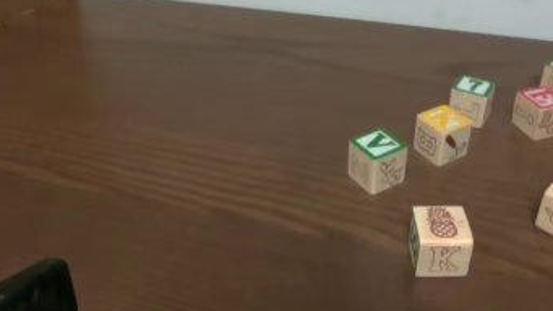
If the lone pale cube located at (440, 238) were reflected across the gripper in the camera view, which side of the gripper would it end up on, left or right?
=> left
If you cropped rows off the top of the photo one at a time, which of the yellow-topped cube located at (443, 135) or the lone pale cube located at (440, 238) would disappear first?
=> the yellow-topped cube
